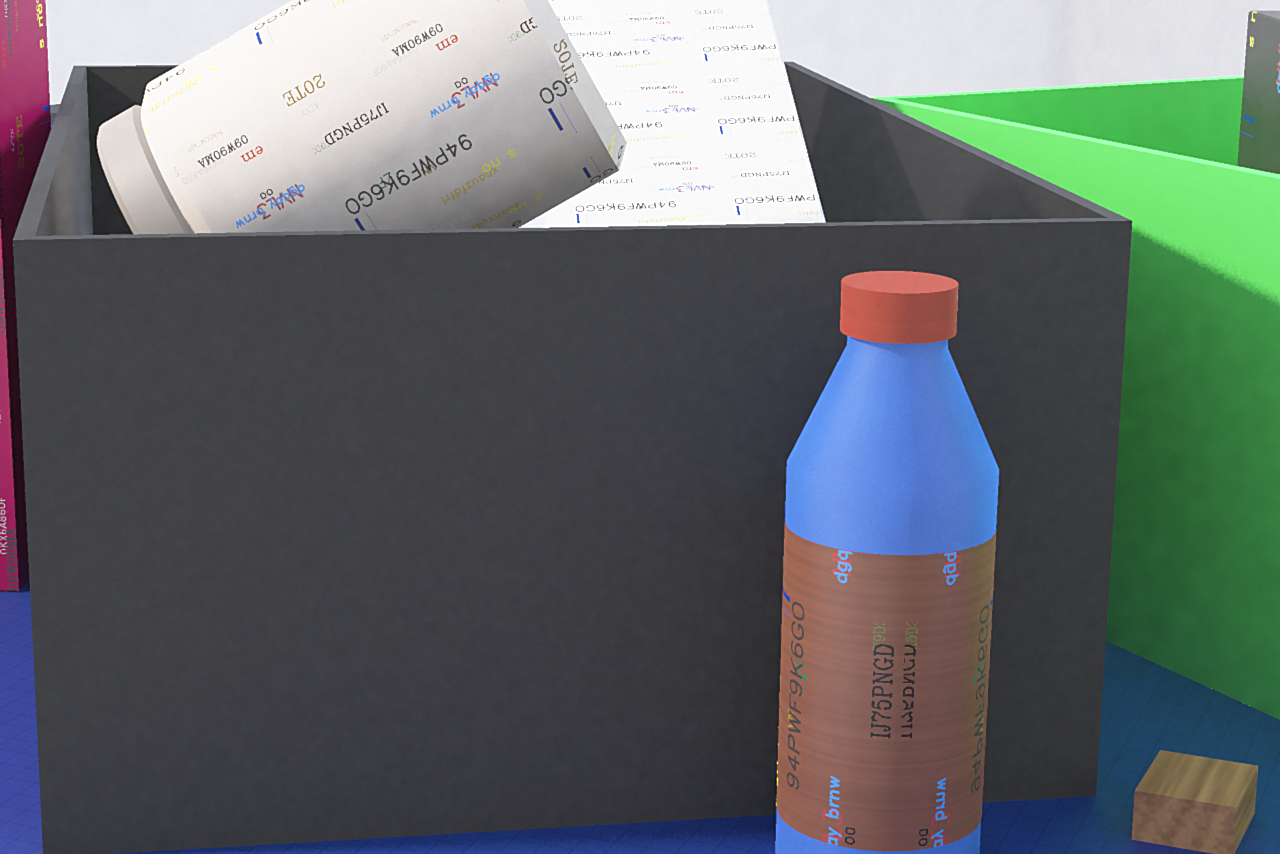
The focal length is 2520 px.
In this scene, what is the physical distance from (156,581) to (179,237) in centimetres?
9.3

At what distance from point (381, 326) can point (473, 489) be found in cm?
5.2

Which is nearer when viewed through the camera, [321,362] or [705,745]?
[321,362]

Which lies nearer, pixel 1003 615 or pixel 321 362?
pixel 321 362

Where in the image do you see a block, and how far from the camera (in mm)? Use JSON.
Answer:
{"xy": [1195, 803], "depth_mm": 696}

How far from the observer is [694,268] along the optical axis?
675 mm

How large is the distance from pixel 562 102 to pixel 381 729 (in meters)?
0.180

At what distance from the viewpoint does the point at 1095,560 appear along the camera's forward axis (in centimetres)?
71.7

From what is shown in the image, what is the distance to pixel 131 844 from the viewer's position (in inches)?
27.05

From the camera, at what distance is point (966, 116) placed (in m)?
0.905

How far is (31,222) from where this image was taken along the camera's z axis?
26.24 inches

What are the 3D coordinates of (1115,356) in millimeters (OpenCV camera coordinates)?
(133, -20, 702)

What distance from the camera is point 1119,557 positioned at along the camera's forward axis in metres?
0.858

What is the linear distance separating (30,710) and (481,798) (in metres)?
0.172

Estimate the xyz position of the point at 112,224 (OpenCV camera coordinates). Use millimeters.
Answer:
(-217, -83, 1036)

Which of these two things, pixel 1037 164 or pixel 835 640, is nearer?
pixel 835 640

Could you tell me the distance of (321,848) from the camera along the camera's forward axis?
2.271 feet

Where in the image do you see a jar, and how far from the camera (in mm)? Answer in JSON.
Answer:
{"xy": [366, 123], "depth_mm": 690}

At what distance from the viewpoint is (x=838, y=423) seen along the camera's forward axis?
2.114ft
